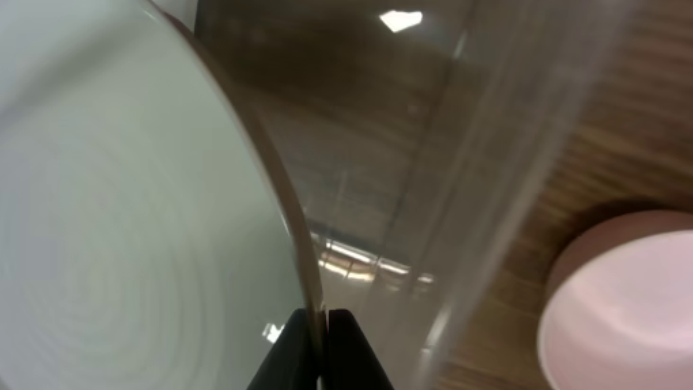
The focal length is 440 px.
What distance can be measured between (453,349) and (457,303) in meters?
0.036

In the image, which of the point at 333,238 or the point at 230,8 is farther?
the point at 333,238

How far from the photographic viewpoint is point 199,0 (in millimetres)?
237

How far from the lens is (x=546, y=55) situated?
0.215 meters

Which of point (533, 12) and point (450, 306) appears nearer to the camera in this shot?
point (533, 12)

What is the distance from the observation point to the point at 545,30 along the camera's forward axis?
21.1cm

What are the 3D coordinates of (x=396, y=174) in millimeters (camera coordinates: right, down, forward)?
(28, -12, 254)

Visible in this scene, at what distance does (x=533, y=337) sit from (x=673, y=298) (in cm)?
7.4

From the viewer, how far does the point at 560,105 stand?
0.222 meters

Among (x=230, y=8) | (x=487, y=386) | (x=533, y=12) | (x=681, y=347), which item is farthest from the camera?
(x=487, y=386)

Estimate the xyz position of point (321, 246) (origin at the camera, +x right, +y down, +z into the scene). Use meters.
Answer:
(-0.016, 0.033, 0.282)

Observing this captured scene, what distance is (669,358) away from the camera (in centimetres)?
25.9

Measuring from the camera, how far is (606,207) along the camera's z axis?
23.7 cm

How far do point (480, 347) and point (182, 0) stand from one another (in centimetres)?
27.4

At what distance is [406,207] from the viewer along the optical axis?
0.853 feet

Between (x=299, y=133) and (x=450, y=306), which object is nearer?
(x=299, y=133)

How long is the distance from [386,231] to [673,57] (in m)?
0.163

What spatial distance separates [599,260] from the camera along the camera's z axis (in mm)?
205

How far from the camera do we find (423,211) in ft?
0.850

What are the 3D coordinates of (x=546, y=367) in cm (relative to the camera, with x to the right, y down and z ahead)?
(9.8, 8.5, 22.7)

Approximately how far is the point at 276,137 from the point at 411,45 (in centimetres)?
9.3

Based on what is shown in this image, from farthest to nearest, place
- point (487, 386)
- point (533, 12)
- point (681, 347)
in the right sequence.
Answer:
point (487, 386), point (681, 347), point (533, 12)

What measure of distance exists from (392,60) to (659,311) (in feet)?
0.652
